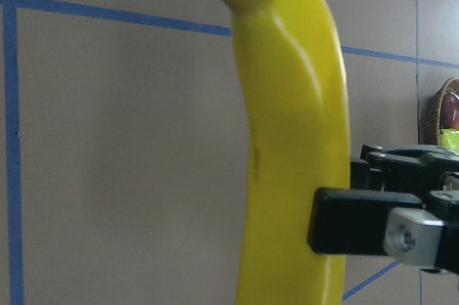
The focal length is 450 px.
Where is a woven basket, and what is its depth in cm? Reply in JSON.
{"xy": [455, 86], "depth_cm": 103.1}
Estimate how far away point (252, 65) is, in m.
0.141
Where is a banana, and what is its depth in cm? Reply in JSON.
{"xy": [286, 42], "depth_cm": 13.6}
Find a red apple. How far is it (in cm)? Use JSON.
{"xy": [453, 110], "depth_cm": 96.8}
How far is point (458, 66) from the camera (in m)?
1.139
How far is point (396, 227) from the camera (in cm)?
14.2
